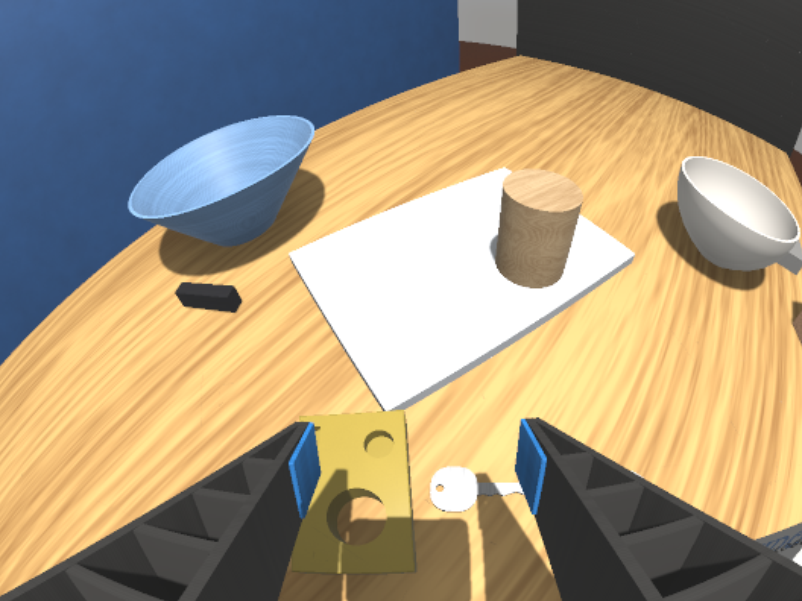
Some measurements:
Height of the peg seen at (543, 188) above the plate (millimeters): 60
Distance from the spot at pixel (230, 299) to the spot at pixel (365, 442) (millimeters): 146
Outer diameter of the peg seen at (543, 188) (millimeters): 49
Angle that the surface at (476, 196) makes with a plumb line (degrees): 90
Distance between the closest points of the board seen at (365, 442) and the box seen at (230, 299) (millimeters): 113
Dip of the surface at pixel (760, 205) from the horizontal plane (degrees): 76
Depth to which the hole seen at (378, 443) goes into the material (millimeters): 8
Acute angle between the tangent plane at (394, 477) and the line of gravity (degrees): 90
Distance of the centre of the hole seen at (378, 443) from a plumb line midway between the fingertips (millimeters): 34
